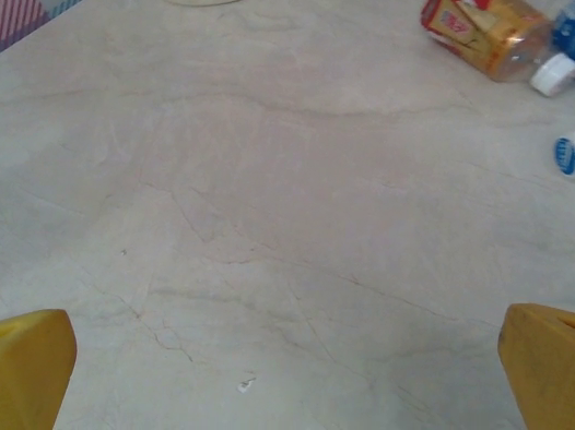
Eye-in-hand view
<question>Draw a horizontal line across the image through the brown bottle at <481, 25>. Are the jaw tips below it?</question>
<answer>yes</answer>
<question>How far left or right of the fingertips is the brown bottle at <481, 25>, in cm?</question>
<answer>right 15.9 cm</answer>
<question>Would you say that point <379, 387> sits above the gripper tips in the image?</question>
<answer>no</answer>
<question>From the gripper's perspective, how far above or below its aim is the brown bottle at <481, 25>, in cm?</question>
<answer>up 2.5 cm</answer>
